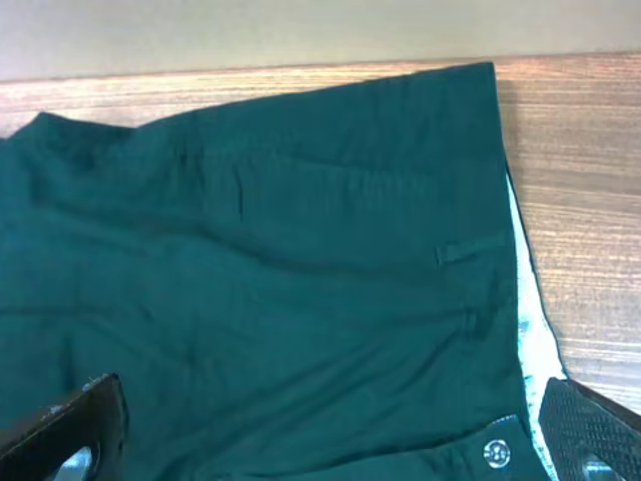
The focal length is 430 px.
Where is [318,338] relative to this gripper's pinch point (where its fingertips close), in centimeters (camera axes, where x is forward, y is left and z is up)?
(20.0, 0.6, -3.2)

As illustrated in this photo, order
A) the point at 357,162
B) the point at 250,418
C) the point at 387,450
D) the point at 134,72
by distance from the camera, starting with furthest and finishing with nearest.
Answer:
the point at 134,72 → the point at 357,162 → the point at 250,418 → the point at 387,450

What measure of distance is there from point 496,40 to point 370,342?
238 mm

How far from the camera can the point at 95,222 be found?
0.35 metres

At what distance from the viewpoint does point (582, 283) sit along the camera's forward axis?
0.27m

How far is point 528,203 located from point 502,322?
0.09 metres

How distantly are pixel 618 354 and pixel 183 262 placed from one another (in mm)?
300

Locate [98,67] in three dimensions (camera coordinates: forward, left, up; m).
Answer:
(0.388, 0.195, 0.152)

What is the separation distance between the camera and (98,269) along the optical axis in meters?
0.34

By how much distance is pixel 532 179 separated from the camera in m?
0.30

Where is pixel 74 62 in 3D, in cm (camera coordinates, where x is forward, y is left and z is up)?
(38.3, 21.3, 15.5)

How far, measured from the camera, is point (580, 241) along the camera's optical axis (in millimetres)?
279

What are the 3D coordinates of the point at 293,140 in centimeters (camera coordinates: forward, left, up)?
(33.6, 2.1, 7.7)

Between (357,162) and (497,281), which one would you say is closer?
(497,281)

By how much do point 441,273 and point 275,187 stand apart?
0.448 ft

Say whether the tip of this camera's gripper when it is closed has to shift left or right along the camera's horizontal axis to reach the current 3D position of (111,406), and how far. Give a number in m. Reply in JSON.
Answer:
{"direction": "left", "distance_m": 0.047}

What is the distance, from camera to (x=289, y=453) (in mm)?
277

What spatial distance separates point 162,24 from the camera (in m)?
0.33

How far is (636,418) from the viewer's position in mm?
69

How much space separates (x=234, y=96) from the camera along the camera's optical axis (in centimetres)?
36.4

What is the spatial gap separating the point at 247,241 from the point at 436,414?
6.91 inches

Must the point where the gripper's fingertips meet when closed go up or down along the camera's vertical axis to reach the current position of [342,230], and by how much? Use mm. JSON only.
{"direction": "up", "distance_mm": 42}

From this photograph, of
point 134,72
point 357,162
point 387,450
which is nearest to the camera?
point 387,450

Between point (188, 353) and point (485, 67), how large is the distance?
30.4 centimetres

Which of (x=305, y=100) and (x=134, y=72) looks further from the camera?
(x=134, y=72)

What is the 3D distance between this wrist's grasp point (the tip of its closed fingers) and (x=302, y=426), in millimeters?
206

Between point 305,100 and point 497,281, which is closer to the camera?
point 497,281
